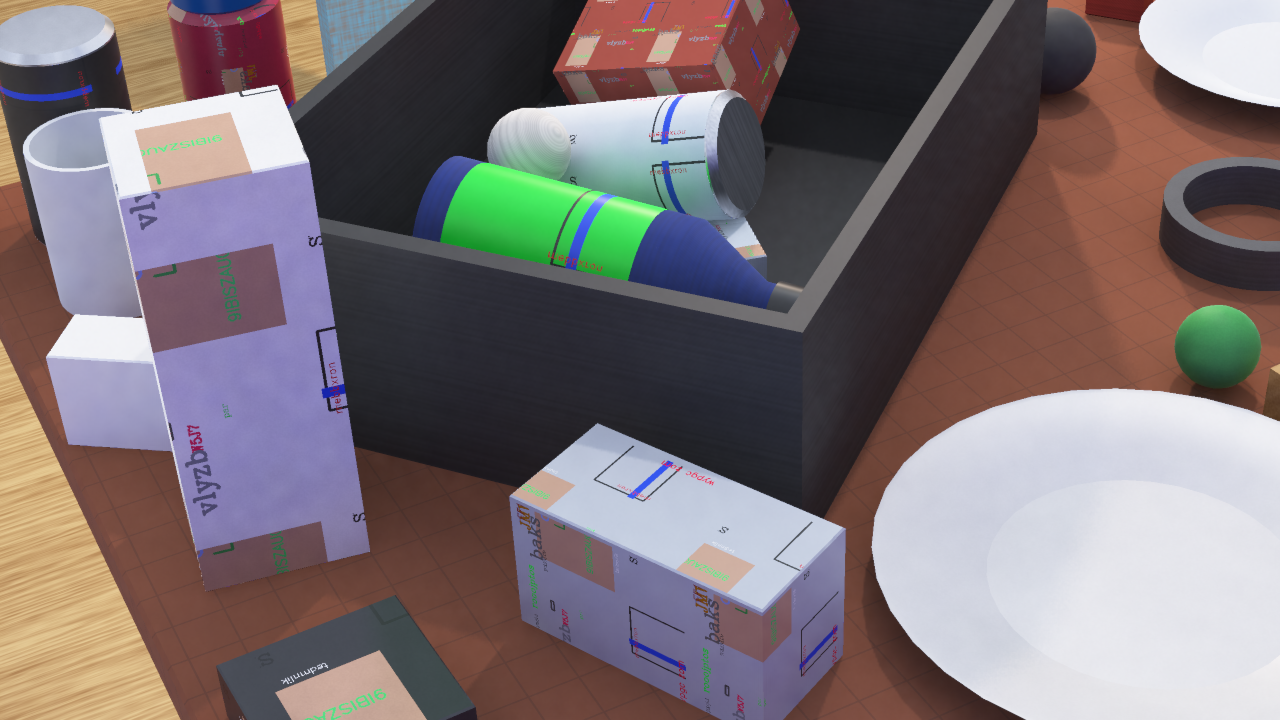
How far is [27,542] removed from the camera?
2.28 m

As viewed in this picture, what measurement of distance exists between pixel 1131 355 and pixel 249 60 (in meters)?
0.51

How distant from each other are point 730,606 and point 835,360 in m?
0.15

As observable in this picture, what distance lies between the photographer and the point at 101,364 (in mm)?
945

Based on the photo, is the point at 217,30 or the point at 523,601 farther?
the point at 217,30

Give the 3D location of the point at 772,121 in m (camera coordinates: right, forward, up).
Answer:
(0.078, 1.203, 0.141)

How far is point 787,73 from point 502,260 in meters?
0.40

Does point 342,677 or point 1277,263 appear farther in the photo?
point 1277,263

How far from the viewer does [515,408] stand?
2.985 ft

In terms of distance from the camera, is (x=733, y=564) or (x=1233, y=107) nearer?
(x=733, y=564)

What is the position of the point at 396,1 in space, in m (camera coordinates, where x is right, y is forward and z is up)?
(-0.343, 2.863, 0.504)

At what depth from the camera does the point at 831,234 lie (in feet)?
3.60

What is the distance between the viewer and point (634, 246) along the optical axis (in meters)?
0.95

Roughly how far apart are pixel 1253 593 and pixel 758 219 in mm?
368

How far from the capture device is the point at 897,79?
3.902 ft

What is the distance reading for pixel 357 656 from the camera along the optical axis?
0.81 metres

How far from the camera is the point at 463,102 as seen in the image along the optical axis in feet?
3.74
